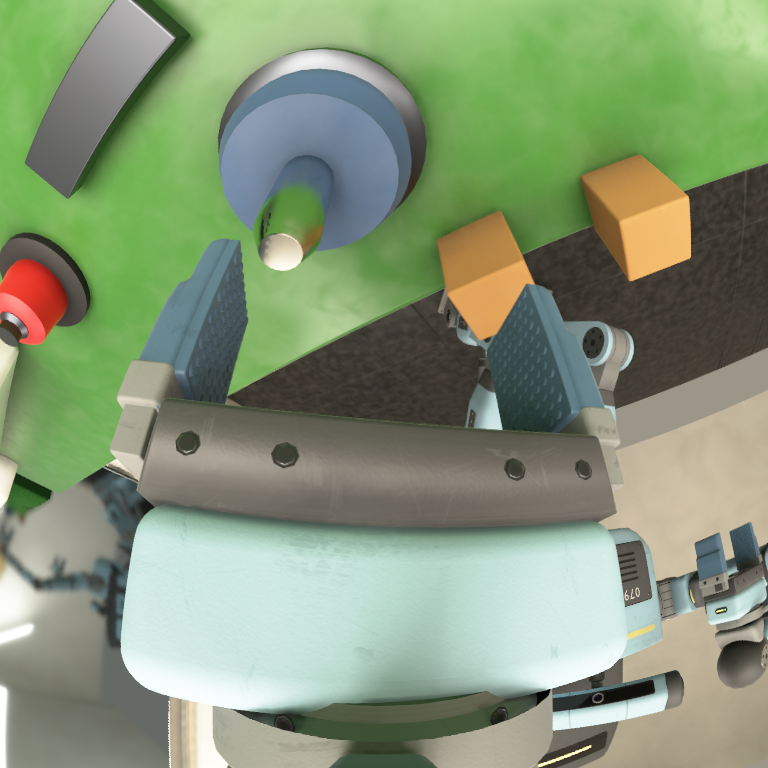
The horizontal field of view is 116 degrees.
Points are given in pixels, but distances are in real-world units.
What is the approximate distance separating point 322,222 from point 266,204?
22mm

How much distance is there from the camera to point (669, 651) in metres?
1.669

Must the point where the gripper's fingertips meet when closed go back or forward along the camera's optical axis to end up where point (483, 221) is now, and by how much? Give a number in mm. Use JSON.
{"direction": "forward", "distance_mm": 101}

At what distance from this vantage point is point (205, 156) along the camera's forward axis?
189mm

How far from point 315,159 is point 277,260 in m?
0.061

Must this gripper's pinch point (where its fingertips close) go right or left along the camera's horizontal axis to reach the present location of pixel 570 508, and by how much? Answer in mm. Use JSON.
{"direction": "right", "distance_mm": 38}

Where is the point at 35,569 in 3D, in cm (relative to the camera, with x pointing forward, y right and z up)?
(81.8, -124.2, -66.1)

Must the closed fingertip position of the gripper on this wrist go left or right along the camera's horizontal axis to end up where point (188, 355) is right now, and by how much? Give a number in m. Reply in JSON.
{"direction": "left", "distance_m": 0.043}

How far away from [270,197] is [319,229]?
0.024 m

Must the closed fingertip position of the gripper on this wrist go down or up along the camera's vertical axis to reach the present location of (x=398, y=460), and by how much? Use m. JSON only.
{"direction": "down", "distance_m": 0.043}

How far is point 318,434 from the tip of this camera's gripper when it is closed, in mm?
74

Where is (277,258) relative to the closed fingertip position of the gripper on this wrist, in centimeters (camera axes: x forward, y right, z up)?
(-0.4, -3.6, 1.5)

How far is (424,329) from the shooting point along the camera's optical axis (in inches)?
62.22

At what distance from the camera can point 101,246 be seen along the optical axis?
0.232 metres

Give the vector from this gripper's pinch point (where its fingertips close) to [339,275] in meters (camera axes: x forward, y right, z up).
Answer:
(0.148, -0.032, 0.052)

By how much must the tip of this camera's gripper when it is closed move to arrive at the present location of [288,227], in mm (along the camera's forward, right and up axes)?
(-11, -31, 23)

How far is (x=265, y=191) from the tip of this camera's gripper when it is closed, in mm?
92

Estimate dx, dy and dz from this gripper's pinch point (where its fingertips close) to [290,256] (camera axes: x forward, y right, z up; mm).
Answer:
(-4, -31, 15)

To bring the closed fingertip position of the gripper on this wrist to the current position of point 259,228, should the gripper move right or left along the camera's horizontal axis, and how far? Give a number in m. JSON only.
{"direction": "left", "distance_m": 0.042}

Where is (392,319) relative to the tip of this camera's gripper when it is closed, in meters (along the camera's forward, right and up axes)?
(1.403, 0.036, 0.235)
